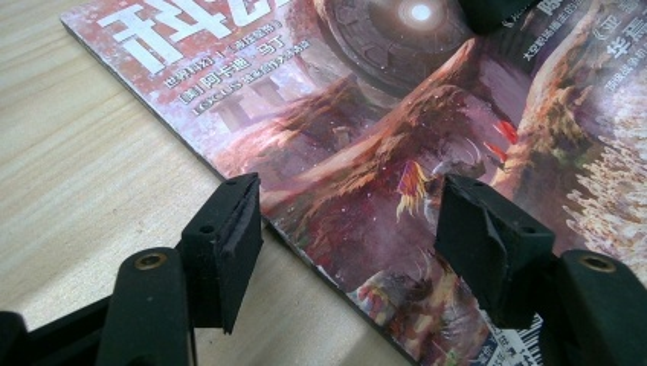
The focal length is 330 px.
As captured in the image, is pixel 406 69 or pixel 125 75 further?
pixel 406 69

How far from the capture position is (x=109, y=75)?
0.134 m

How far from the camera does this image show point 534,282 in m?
0.068

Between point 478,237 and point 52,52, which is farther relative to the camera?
point 52,52

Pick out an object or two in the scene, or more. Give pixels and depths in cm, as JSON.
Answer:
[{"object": "cover", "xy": [395, 130], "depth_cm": 14.0}]

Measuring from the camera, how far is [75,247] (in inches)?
3.95

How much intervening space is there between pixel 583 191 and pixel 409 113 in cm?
7.6

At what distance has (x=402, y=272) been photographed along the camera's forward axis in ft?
0.364

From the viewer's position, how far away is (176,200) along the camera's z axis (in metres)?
0.111

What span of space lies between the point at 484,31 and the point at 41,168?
205mm

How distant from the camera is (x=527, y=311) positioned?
0.070 m

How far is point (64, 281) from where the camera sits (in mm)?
96

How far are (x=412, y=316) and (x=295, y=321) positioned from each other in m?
0.037

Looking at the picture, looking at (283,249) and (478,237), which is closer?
(478,237)

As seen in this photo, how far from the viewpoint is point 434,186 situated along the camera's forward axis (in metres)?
0.124

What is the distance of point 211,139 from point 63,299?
6.7cm

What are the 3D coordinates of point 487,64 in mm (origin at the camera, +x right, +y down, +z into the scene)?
(83, -60, 167)

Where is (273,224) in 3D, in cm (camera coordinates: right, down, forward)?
(-1.7, 1.4, 11.1)
